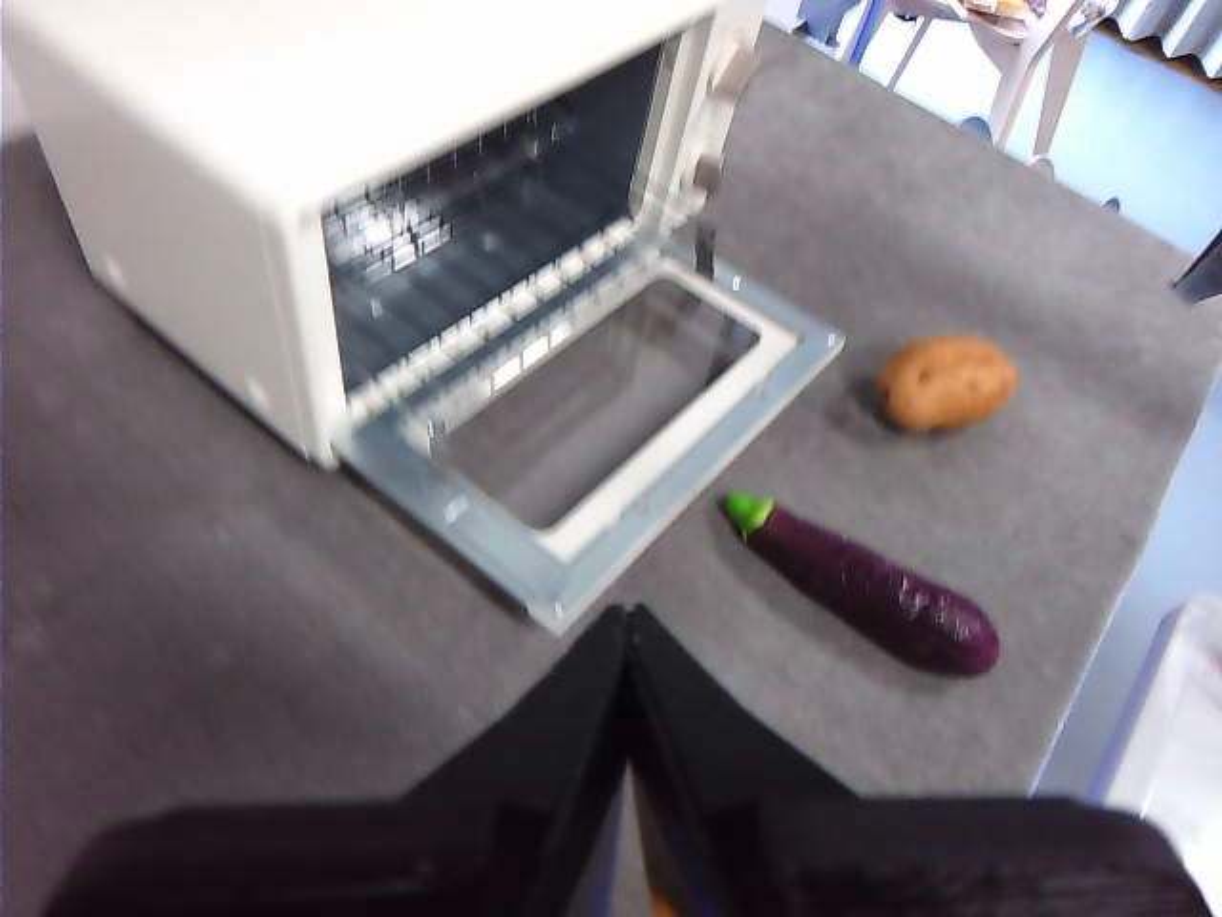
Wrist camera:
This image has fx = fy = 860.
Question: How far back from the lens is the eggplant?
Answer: 47.9 centimeters

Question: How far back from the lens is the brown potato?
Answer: 56.0 centimeters

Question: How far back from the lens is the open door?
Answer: 55.6 centimeters

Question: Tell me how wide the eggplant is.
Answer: 4.2 centimeters

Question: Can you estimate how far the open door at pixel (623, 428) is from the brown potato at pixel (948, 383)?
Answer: 21.1 centimeters

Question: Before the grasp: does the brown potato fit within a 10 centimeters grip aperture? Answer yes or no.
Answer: Yes

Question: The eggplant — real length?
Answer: 15.7 centimeters

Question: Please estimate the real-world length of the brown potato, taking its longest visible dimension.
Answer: 9.1 centimeters

